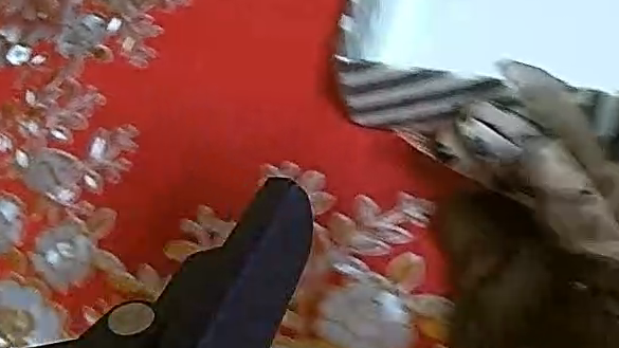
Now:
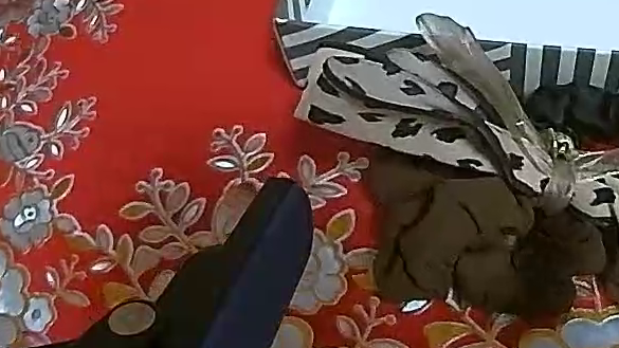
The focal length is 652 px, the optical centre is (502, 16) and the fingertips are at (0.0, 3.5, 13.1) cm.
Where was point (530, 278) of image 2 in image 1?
[602, 326]
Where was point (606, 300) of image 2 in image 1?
out of view
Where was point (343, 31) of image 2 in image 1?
[412, 72]
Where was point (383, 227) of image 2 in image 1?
[455, 277]
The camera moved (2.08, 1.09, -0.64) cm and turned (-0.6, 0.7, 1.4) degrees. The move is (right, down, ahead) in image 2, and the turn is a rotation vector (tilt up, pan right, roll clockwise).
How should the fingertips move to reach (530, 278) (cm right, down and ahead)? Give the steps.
Match in image 1: (602, 326)
Lens distortion: too large to triangulate
Estimated depth ≈ 16.9 cm
Right of the camera ≈ 0.8 cm
Down from the camera ≈ 7.2 cm
Offset = (right, down, depth) - fingertips = (0.8, 7.2, 16.9) - (0.0, 3.5, 13.1) = (0.8, 3.7, 3.8) cm
Between the fingers? no
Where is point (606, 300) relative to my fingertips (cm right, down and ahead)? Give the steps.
Match in image 1: out of view, so can't triangulate
Estimated depth ≈ 17.9 cm
Right of the camera ≈ 3.1 cm
Down from the camera ≈ 8.4 cm
Offset = (right, down, depth) - fingertips = (3.1, 8.4, 17.9) - (0.0, 3.5, 13.1) = (3.1, 4.9, 4.8) cm
Between the fingers? no
